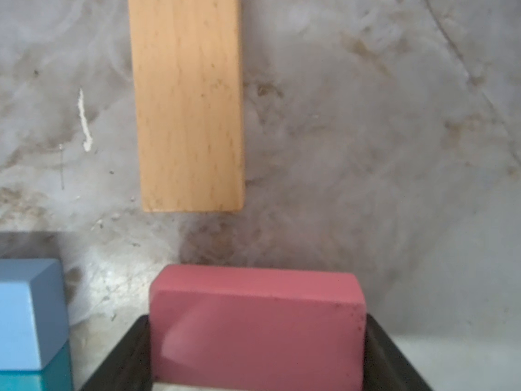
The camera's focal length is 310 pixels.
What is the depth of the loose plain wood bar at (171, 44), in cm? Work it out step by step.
Actual size: about 3.0 cm
Edges: (131, 46), (240, 43)
Size in the image = sqrt((240 - 131)^2 + (46 - 43)^2) = 109 px
Depth = focal length * actual size / size in the image = 310 * 3.0 / 109 = 8.5 cm
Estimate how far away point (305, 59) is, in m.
0.10
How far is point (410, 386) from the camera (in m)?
0.07
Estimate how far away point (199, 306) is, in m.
0.09
